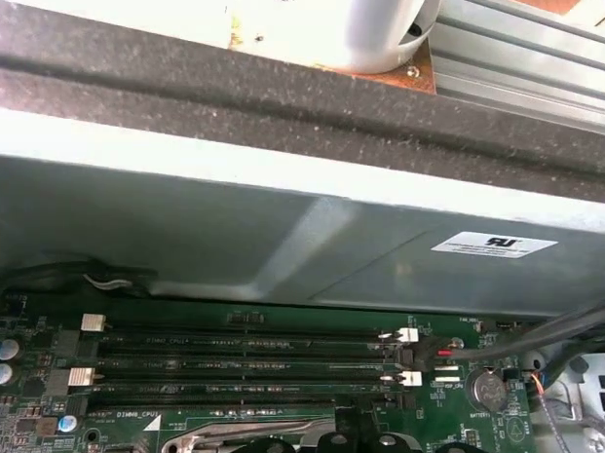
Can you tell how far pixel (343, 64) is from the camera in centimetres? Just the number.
27.3

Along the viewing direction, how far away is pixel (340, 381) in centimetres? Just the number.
18.4

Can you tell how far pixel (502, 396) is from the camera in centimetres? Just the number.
20.4

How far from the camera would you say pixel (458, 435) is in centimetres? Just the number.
19.7

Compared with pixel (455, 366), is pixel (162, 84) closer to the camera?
yes

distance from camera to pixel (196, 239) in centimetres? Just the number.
11.8

